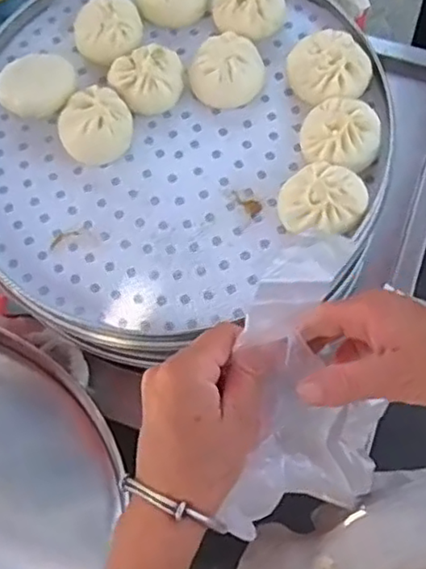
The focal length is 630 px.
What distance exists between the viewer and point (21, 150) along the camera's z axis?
2.288 ft

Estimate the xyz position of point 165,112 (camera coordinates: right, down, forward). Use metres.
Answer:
(-0.053, -0.191, 0.697)

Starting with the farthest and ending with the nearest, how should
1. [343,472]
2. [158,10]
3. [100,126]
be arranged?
[158,10] > [100,126] > [343,472]

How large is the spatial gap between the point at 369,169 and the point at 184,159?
0.199 meters

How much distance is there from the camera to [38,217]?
66.8 centimetres

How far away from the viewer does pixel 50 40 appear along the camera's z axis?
736mm

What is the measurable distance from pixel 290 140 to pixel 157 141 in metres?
0.145

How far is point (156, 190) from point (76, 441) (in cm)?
28.4

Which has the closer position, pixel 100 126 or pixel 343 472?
pixel 343 472

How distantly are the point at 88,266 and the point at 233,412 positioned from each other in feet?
1.092

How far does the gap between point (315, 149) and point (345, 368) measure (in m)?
0.331

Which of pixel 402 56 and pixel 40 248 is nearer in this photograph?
pixel 40 248

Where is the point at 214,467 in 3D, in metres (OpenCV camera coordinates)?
(0.001, 0.100, 0.345)

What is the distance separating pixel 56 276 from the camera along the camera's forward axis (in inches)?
25.35

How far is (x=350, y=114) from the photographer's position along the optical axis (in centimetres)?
62.3

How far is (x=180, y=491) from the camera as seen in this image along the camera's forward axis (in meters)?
0.343

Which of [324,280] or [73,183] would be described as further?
[73,183]

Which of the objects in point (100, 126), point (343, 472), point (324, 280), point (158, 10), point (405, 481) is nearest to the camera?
point (324, 280)

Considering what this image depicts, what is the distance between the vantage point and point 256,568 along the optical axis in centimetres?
73.5

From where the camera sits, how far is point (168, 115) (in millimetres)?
699

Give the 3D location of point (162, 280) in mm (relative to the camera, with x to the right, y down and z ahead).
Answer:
(-51, -5, 637)

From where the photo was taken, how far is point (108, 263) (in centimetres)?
64.7

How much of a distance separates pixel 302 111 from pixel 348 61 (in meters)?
0.070
